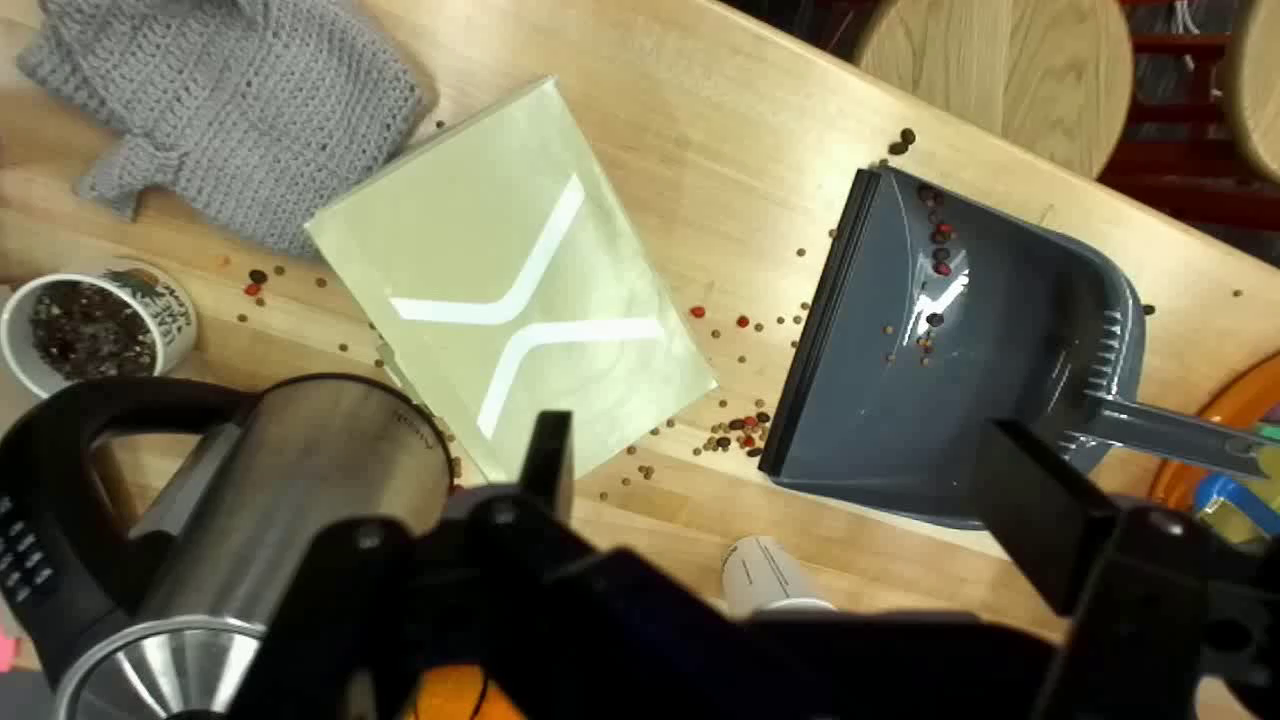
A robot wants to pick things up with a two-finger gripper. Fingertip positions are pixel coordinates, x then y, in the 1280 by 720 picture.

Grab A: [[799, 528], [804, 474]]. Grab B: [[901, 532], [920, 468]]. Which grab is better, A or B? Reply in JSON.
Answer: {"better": "B", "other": "misses"}

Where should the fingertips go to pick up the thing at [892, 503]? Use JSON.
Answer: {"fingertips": [[901, 534], [910, 468]]}

